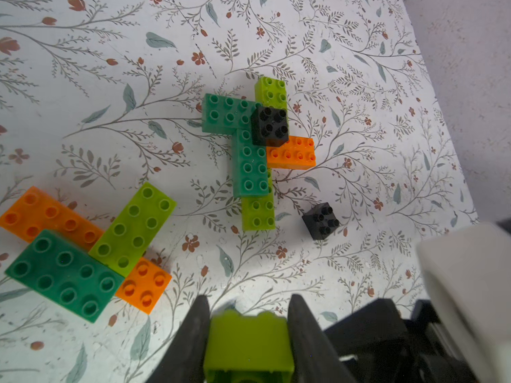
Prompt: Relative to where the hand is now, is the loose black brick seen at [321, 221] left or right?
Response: Right

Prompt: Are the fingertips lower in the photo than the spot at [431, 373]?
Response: No

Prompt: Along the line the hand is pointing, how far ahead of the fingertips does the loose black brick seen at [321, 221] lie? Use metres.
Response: Approximately 0.162m

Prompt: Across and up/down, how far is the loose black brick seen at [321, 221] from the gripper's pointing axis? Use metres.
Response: 0.084m to the right, 0.081m down

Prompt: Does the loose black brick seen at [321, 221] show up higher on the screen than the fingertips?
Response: Yes

